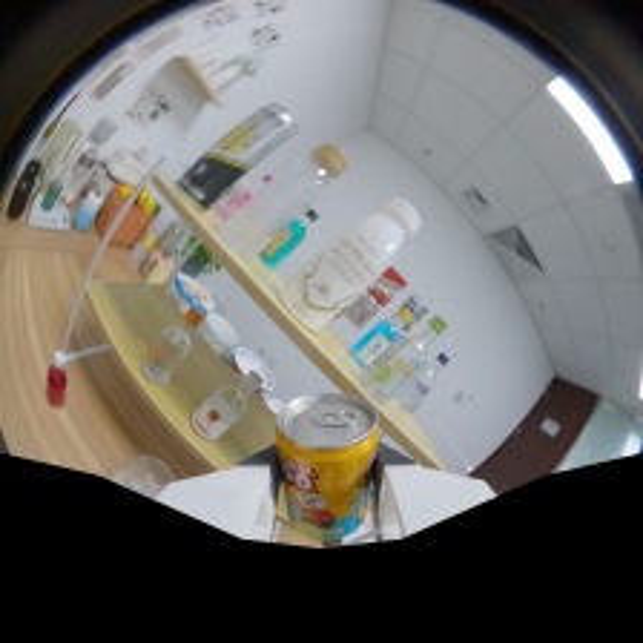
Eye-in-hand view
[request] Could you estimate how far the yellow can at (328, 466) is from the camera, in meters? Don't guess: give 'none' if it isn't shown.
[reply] 0.091 m
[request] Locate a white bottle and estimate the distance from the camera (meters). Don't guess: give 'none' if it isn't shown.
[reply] (363, 251), 0.201 m
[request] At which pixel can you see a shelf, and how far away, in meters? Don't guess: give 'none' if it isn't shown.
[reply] (308, 337), 0.195 m
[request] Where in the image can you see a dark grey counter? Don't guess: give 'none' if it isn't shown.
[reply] none
